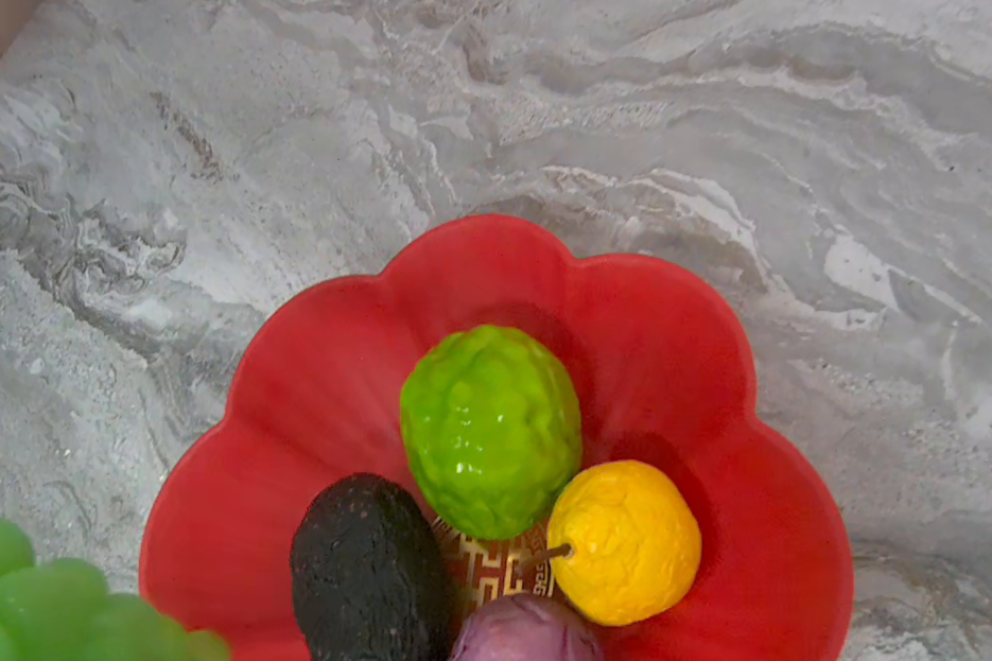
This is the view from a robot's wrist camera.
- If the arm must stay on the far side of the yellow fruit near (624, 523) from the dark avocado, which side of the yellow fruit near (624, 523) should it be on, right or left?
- Right.
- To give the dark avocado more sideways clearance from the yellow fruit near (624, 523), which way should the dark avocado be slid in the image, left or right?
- Left.
